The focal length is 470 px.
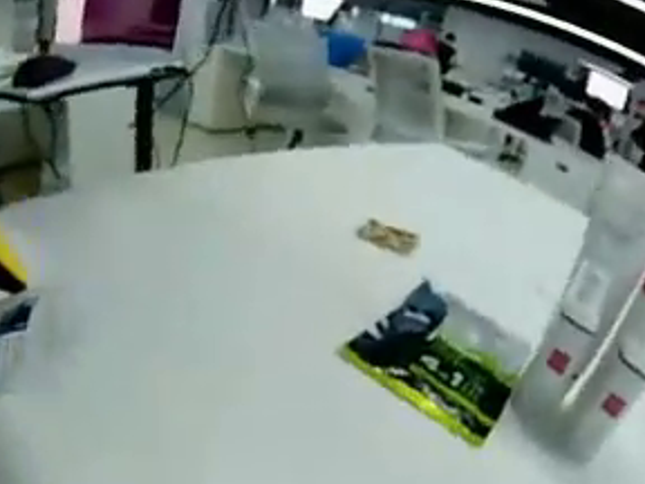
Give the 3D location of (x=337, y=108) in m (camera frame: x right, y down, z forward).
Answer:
(0.115, -0.785, 2.724)

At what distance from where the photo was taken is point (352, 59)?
2.850 meters

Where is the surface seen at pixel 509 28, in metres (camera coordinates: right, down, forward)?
(2.364, -2.699, 5.067)

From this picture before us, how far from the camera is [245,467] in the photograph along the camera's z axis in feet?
0.713

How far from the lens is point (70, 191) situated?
49.9cm

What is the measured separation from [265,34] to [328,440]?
9.263 feet

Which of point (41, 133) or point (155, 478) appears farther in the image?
point (41, 133)

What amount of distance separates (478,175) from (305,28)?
2163 millimetres

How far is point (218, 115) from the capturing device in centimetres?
340.8

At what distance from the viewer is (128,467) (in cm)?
19.8

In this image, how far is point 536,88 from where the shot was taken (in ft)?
16.287

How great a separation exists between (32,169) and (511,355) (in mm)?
2218

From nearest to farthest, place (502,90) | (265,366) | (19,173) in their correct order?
1. (265,366)
2. (19,173)
3. (502,90)

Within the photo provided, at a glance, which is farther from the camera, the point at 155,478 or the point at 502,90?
the point at 502,90

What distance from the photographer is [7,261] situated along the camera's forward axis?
178 millimetres

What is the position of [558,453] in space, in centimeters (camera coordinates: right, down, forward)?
(17.4, 12.9, 28.0)

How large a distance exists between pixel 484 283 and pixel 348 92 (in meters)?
2.338

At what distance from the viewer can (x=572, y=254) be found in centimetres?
69.0

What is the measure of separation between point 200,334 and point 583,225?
2.905 ft

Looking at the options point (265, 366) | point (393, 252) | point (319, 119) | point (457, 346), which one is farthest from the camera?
point (319, 119)

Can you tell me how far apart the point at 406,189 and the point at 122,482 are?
24.16 inches

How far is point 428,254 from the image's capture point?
515 mm

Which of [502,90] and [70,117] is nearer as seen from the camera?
[70,117]
